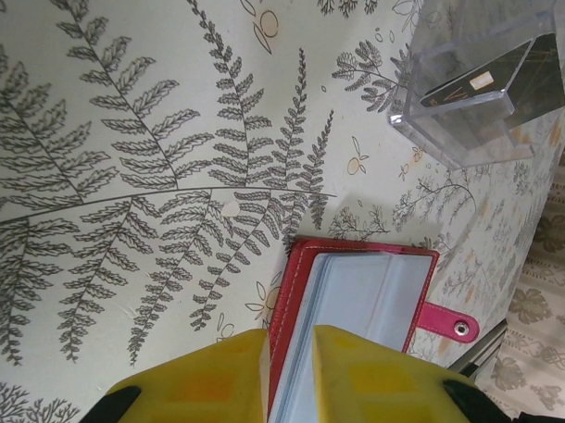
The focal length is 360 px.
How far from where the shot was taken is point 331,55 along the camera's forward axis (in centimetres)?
13.2

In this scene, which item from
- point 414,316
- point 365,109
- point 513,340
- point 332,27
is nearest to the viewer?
point 332,27

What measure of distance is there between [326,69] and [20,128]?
0.320 ft

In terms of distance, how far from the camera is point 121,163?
89mm

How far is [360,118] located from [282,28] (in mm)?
57

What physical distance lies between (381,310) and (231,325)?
0.105m

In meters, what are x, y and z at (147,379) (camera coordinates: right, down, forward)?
(-0.025, 0.031, 0.066)

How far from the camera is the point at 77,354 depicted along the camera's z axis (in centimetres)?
9.4

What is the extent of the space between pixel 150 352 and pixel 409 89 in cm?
15.9

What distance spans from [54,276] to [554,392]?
827 millimetres

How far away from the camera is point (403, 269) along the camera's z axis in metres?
0.214

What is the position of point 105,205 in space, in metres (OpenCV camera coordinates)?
(-0.044, -0.001, 0.089)

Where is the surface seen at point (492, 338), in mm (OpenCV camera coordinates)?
(350, 212, 593)

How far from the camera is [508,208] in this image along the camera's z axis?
1.347 ft

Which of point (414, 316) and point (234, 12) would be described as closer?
point (234, 12)

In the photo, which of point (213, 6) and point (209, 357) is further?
point (213, 6)

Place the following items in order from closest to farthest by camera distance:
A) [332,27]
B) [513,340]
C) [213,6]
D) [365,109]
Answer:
1. [213,6]
2. [332,27]
3. [365,109]
4. [513,340]

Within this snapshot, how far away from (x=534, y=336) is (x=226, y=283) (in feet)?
2.437

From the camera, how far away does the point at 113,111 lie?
0.277 ft

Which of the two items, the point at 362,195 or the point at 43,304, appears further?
the point at 362,195

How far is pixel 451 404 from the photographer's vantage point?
56 mm

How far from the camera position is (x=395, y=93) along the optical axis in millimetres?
170

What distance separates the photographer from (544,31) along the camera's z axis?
146mm
